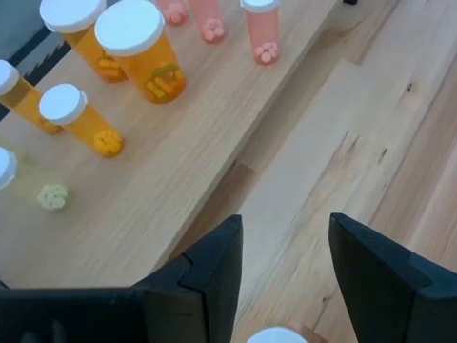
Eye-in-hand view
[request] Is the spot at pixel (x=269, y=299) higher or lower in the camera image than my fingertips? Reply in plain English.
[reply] In the camera image, the spot at pixel (x=269, y=299) appears lower than the fingertips.
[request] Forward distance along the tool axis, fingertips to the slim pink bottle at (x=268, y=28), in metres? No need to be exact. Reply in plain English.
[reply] Counting only the direction the gripper points, the slim pink bottle at (x=268, y=28) is ahead of the jaw tips by 0.16 m.
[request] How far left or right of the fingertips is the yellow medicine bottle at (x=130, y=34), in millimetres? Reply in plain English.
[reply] The left/right gap between the gripper fingers and the yellow medicine bottle at (x=130, y=34) measures 94 mm to the left.
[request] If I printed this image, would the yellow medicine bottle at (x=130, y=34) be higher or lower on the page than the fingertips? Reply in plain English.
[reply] In the image, the yellow medicine bottle at (x=130, y=34) appears higher than the fingertips.
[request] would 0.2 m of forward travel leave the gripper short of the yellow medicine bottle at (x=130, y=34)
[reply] Nope.
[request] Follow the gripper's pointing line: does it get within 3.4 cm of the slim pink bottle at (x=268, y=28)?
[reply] Nope.
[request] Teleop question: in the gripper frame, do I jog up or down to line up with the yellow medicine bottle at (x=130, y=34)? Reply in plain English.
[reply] To aim directly at the yellow medicine bottle at (x=130, y=34), the end effector must shift, in its own frame, up.
